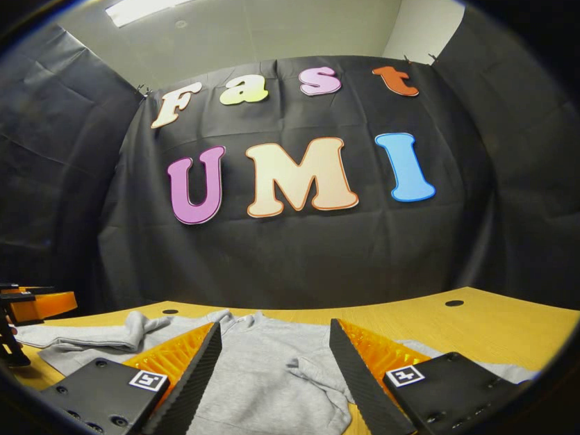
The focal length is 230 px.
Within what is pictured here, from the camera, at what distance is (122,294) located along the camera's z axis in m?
0.759

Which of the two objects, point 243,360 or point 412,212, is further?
point 412,212

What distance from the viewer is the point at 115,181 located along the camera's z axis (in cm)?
81.8

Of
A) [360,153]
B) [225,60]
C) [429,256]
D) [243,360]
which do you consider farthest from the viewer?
[225,60]

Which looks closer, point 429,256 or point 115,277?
point 429,256

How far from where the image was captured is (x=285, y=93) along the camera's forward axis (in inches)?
34.75

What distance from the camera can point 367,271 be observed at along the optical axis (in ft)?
2.212

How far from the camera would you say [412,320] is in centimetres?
42.5

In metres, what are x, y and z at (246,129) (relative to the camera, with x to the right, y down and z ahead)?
(-0.173, -0.417, 0.850)

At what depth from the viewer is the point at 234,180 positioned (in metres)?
0.807

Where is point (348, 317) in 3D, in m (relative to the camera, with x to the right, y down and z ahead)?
(0.166, 0.312, 0.544)

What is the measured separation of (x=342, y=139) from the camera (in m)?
0.793

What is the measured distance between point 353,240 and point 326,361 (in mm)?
472

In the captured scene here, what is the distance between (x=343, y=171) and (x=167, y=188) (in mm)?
725

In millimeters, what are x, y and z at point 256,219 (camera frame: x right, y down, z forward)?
(-115, 7, 766)

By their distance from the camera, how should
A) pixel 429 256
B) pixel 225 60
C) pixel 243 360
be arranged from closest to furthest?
pixel 243 360 → pixel 429 256 → pixel 225 60

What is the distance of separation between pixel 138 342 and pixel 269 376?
0.890 ft

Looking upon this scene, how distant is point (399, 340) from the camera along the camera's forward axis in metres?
0.340

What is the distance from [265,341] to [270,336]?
0.099 ft

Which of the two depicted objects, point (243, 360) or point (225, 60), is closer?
point (243, 360)

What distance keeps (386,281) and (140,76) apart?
5.432 feet

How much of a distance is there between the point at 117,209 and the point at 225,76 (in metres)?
0.961

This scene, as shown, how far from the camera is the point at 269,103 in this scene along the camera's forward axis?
869mm
